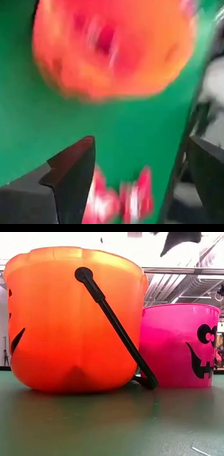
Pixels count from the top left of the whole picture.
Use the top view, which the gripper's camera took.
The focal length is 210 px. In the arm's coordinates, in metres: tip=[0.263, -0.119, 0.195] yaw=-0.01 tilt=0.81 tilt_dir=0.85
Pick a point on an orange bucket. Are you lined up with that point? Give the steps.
Orange bucket: pixel (111, 44)
Going straight down, the gripper lands at: (45, 154)
Gap right in the image ≈ 0.069 m
Gap up in the image ≈ 0.160 m
Image right, in the arm's axes = (cos(yaw), sin(yaw)) = (cos(-0.01), sin(-0.01)) = (1.000, -0.010)
Image up, in the arm's axes = (-sin(yaw), cos(yaw)) = (0.010, 1.000)
Move = gap right × image right + gap up × image up = 0.069 × (1.000, -0.010) + 0.160 × (0.010, 1.000) = (0.071, 0.159) m
New position = tip + move = (0.263, -0.119) + (0.071, 0.159) = (0.334, 0.040) m
Distance to move = √(0.071² + 0.159²) = 0.174 m
Lined up (within 0.02 m)? 0.174 ≥ 0.02, so no
